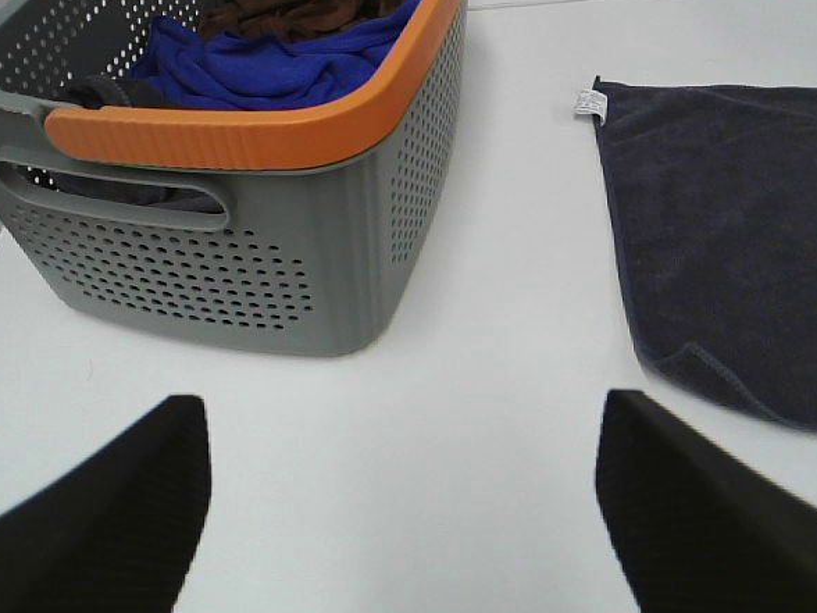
the grey basket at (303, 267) L/R of the gripper ... Left.
the grey basket ahead of fingertips along the gripper's pointing direction ... 0.224 metres.
